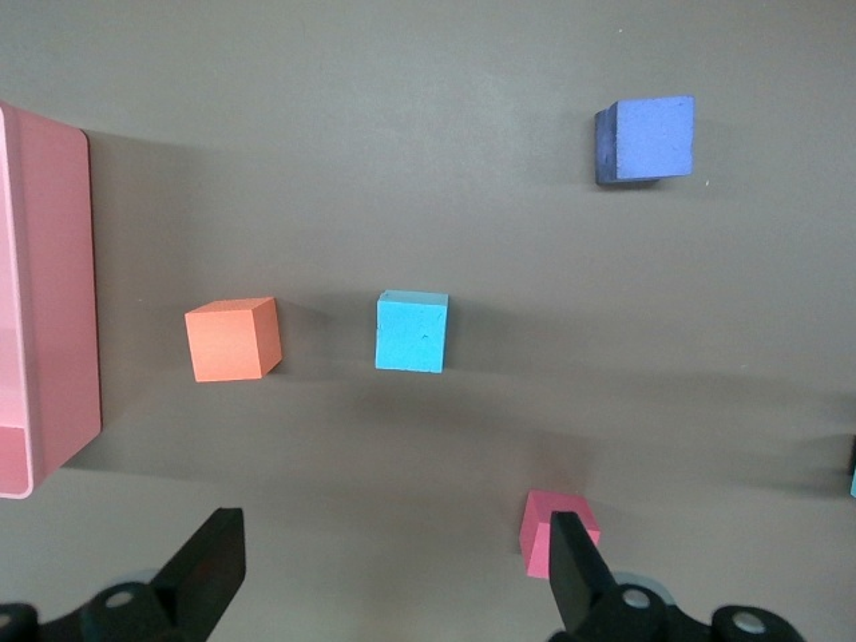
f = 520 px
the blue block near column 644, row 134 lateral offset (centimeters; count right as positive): 17.4
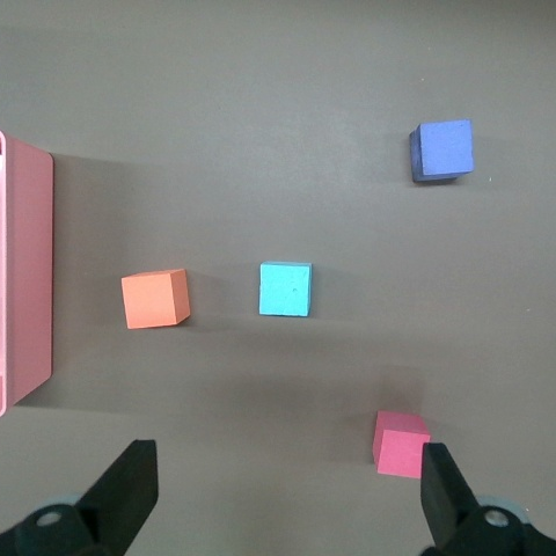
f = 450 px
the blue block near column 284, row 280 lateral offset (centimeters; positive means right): -3.2
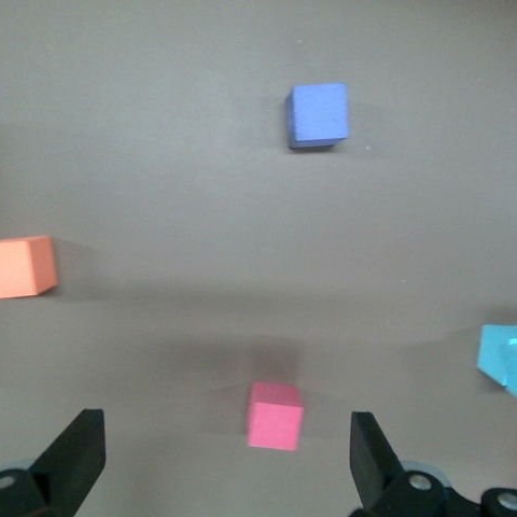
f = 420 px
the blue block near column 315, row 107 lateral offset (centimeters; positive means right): 7.5
